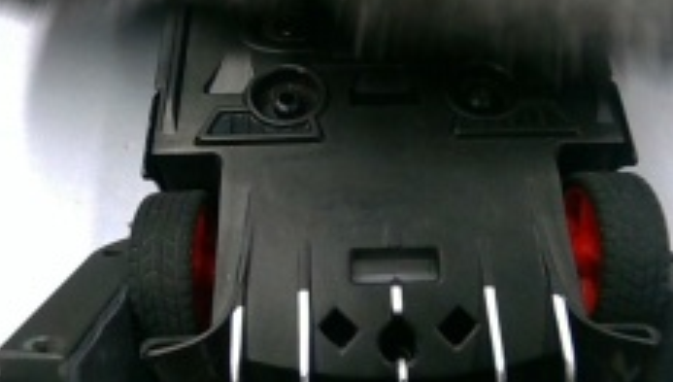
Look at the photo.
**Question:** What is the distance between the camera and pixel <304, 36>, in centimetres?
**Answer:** around 8.7 cm

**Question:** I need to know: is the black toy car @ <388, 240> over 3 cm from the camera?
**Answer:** yep

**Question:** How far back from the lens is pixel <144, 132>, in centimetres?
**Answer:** around 12.9 cm

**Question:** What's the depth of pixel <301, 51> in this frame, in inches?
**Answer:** around 3.4 in

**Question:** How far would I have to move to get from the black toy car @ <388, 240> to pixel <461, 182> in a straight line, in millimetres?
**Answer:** around 12 mm

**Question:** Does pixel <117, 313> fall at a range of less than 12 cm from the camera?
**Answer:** yep

